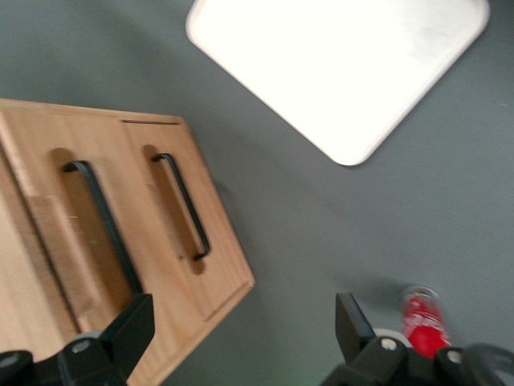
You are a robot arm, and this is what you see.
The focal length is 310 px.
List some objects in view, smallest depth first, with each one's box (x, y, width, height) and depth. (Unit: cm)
1. wooden cabinet: [0, 100, 254, 285]; 31.6 cm
2. red soda can: [403, 286, 47, 73]; 37.8 cm
3. white rectangular board: [186, 0, 303, 166]; 45.7 cm

